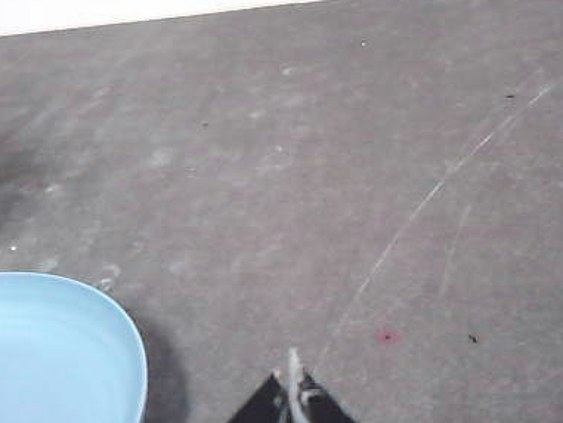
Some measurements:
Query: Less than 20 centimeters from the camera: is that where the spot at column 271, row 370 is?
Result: no
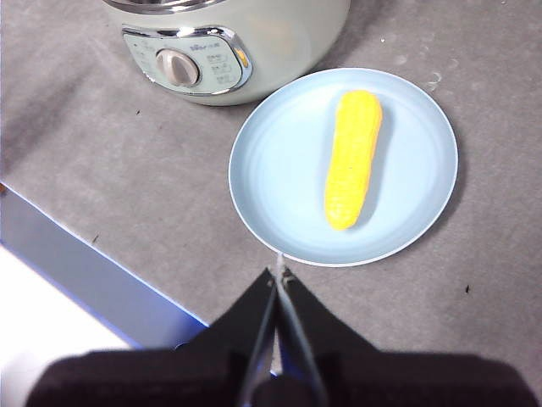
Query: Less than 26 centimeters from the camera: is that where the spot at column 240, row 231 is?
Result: no
